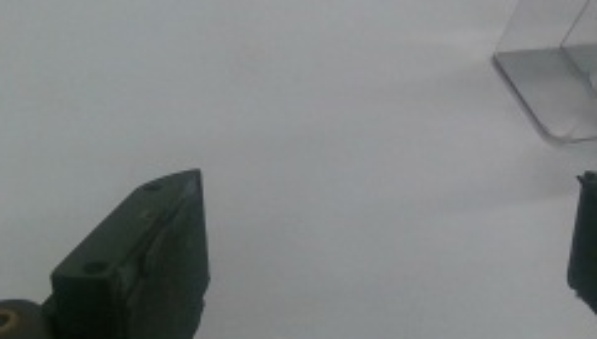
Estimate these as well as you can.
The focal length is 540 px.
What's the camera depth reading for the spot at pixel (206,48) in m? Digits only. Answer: 0.23
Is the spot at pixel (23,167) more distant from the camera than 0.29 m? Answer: nope
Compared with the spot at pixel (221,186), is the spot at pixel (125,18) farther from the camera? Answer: yep
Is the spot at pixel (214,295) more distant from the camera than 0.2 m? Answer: nope
